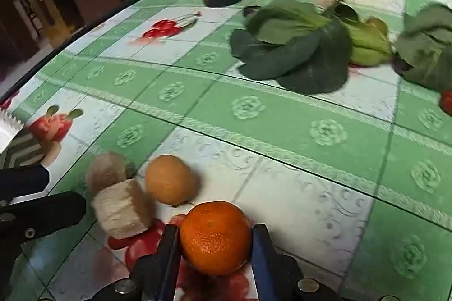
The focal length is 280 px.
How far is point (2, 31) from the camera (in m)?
2.49
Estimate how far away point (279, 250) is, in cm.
12.3
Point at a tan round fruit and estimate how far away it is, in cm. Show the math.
Location: (170, 180)
Opposite edges: (149, 164), (190, 198)
Size in the image = √((190 − 149)² + (198 − 164)²) = 53 px
True size ≈ 2.8 cm
Depth = focal length × true size / size in the image = 280 × 2.8 / 53 = 14.8 cm
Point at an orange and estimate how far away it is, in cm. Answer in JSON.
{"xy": [217, 237], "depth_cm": 10.5}
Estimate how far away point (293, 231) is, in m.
0.13
